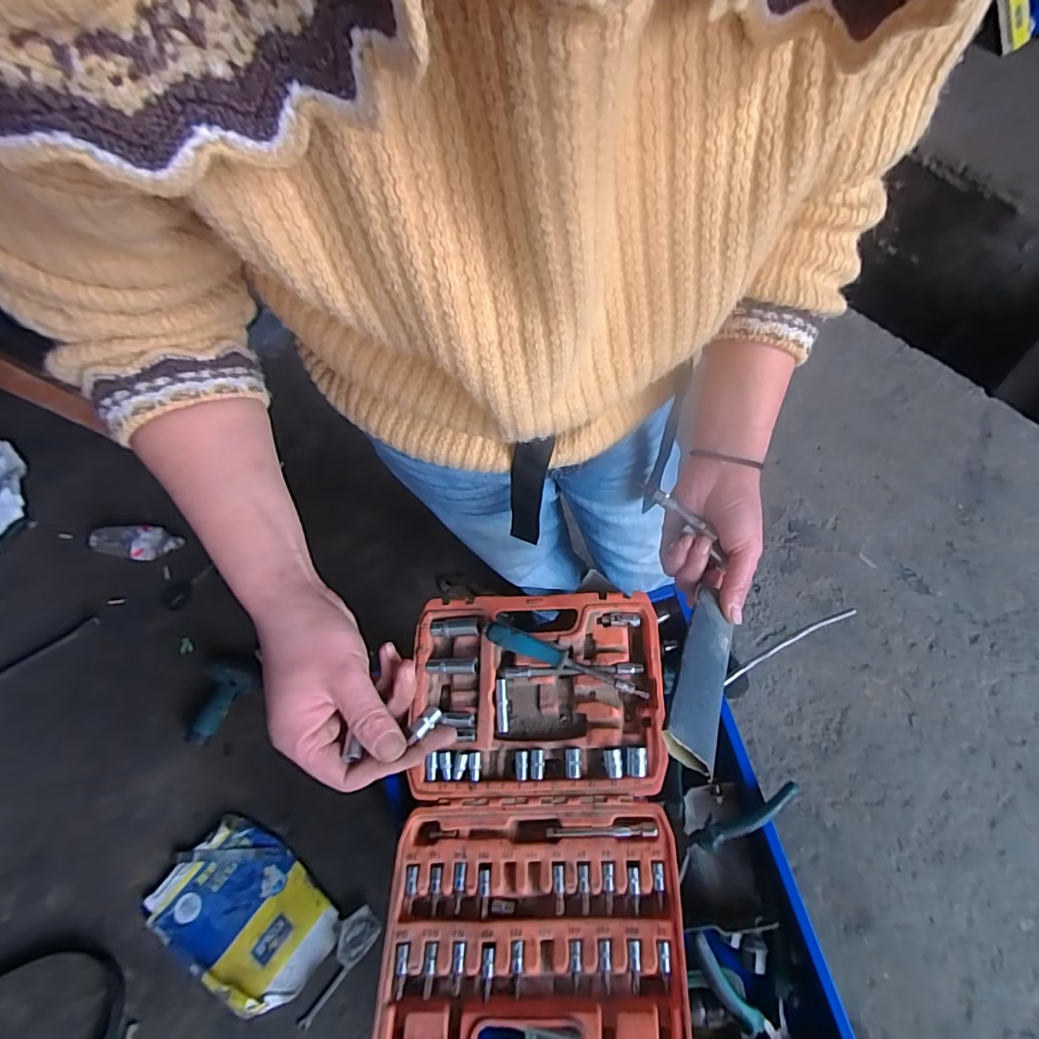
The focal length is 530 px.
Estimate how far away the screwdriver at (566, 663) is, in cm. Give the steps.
Opposite edges: (488, 624), (644, 699)
Real size across the line of sight ≈ 16.9 cm
Size in pixels = √((644 - 488)² + (699 - 624)²) = 173 px
Distance = focal length · real size / size in pixels = 530 · 16.9 / 173 = 51.8 cm
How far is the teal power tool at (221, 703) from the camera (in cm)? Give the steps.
Opposite edges: (255, 664), (187, 739)
Real size across the line of sight ≈ 22.5 cm
Size in pixels = √((255 - 187)² + (739 - 664)²) = 101 px
Distance = focal length · real size / size in pixels = 530 · 22.5 / 101 = 118.1 cm
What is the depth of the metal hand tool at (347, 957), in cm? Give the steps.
Opposite edges: (378, 918), (296, 1022)
Real size across the line of sight ≈ 25.1 cm
Size in pixels = √((378 - 296)² + (1022 - 918)²) = 132 px
Distance = focal length · real size / size in pixels = 530 · 25.1 / 132 = 100.8 cm
